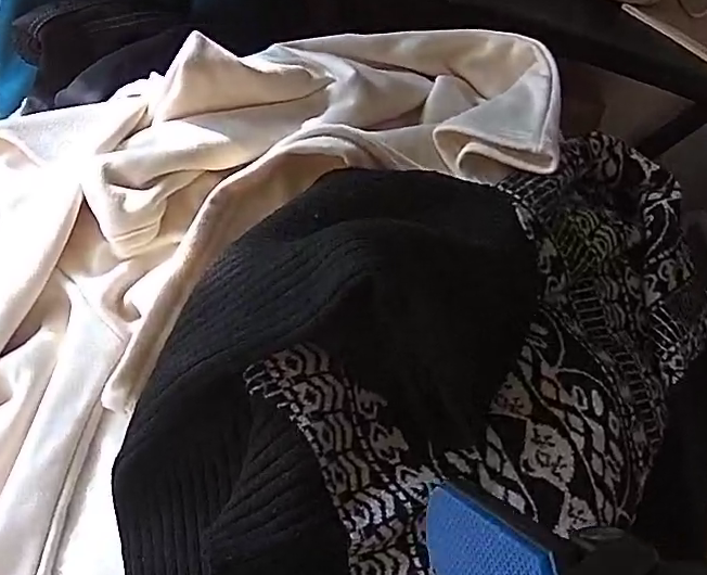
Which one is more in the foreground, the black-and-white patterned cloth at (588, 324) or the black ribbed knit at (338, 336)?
the black ribbed knit
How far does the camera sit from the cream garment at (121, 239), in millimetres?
~377 mm
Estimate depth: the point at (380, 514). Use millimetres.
~332 mm
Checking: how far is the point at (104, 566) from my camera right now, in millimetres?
~344 mm
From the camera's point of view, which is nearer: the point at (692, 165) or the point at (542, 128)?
the point at (542, 128)
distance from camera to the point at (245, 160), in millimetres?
~406 mm
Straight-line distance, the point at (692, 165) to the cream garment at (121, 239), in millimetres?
~1091 mm
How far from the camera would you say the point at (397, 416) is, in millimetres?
~366 mm
